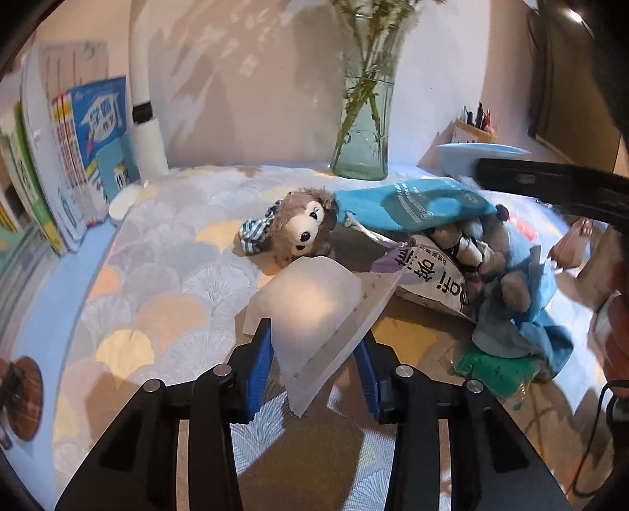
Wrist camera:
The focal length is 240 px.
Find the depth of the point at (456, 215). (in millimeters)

It's roughly 147 mm from the lens.

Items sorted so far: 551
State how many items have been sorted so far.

551 items

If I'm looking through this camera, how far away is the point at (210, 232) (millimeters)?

About 223 mm from the camera.

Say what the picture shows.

A black gripper with blue pads is at a pale translucent packet above a patterned tablecloth, with plush toys, colourful packages, books and a glass vase of stems around it.

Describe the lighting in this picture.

Bright light comes in from the side, casting distinct shadows on the wall and table.

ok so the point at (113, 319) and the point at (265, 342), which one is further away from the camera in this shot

The point at (113, 319) lies farther out.

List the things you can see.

gripper, translucent packet, plush toys, blue package, purple and white package, green packet, glass vase with stems, books, patterned tablecloth

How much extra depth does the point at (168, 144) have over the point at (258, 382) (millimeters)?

By about 245 mm.

